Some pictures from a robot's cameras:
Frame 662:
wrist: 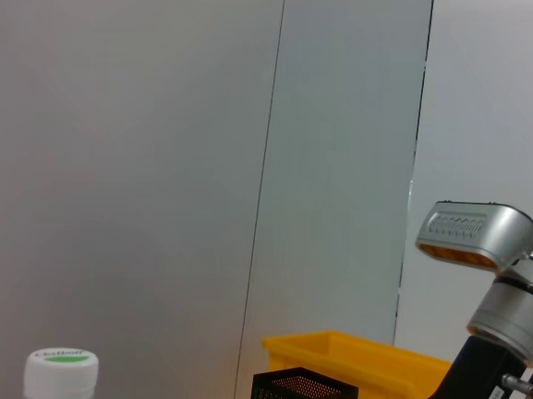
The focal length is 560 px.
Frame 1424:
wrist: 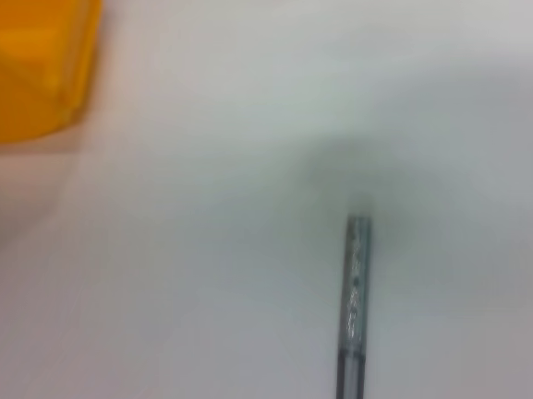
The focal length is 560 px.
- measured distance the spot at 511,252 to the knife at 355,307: 0.096 meters
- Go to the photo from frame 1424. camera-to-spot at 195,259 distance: 0.337 meters
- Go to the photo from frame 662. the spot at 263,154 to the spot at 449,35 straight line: 0.517 meters
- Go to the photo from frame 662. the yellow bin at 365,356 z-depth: 0.693 meters
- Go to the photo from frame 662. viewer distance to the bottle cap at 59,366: 0.251 meters
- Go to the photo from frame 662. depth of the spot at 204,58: 0.613 meters
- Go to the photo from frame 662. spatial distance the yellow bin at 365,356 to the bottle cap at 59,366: 0.504 meters
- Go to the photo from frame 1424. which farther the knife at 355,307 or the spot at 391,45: The spot at 391,45
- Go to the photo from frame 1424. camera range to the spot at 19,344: 0.318 meters
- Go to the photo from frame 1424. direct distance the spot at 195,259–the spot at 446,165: 0.169 meters
